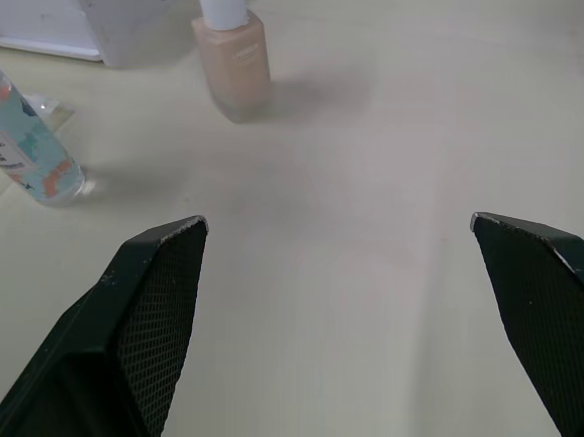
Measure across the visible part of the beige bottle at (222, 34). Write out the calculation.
Actual size: about 3.8 cm
Endpoints: (197, 41), (262, 25)
Apparent size = sqrt((262 - 197)^2 + (41 - 25)^2) = 67 px
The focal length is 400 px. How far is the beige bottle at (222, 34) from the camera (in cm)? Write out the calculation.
Depth = focal length * actual size / apparent size = 400 * 3.8 / 67 = 22.7 cm
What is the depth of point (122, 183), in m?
0.239
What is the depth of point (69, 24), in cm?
28.5
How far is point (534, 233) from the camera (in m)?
0.077
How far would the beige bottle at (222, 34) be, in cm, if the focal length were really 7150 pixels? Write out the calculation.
Depth = focal length * actual size / apparent size = 7150 * 3.8 / 67 = 405.5 cm
